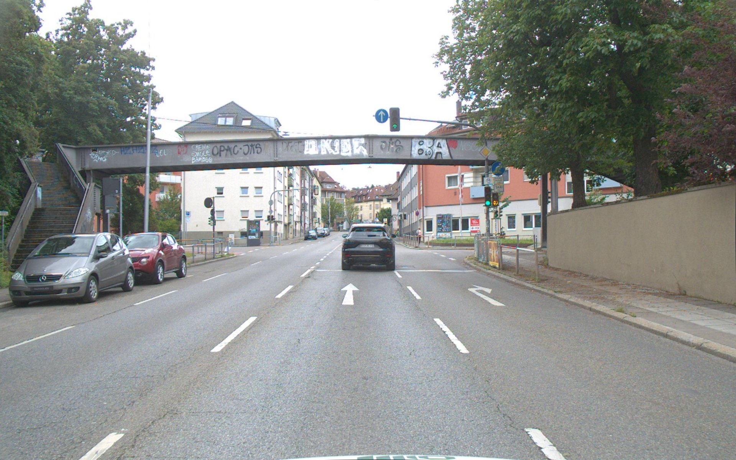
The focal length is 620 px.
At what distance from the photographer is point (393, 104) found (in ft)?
86.0

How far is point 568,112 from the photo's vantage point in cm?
1548

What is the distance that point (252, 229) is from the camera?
6531cm

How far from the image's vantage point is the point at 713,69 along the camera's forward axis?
36.8ft

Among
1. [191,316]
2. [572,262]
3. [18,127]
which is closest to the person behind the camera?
[191,316]

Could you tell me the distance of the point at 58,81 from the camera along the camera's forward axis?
112ft

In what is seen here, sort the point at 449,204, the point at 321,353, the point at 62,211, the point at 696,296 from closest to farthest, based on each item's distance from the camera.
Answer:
the point at 321,353
the point at 696,296
the point at 62,211
the point at 449,204

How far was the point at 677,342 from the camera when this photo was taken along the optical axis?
8551mm

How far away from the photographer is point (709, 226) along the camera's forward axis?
11.8 metres

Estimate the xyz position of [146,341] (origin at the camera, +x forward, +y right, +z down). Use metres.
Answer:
(8.89, -3.27, 1.58)

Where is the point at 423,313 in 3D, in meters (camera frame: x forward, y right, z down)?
(11.26, 0.90, 1.52)

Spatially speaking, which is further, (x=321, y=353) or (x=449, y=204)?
(x=449, y=204)

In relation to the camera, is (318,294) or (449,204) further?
(449,204)

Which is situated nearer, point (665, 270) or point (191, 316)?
point (191, 316)

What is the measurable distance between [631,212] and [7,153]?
20912 mm

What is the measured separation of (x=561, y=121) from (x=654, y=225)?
3.94 metres

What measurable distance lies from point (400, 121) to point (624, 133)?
10.7 metres

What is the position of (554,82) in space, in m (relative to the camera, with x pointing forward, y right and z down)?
(15.52, 4.54, -3.44)

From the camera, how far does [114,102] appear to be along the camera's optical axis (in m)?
42.9

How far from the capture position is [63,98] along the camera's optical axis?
35.9 m

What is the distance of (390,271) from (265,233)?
5243 cm

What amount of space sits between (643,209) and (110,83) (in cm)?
3371

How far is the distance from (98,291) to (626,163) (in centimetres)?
1785
